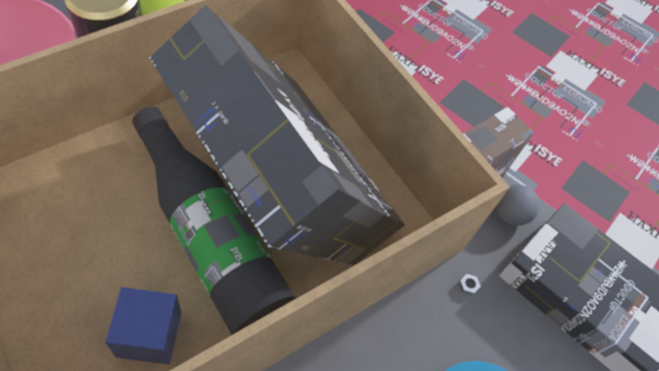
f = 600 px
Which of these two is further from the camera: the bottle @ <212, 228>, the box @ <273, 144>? bottle
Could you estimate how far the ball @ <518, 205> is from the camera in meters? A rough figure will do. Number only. 0.57
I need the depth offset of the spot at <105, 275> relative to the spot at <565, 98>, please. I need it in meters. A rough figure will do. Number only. -1.25
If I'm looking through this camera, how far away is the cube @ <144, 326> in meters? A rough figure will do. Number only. 0.46
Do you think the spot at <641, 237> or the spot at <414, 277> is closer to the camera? spot at <414, 277>
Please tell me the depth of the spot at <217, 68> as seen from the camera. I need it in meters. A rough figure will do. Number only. 0.44
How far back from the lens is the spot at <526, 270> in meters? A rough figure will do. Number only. 0.54
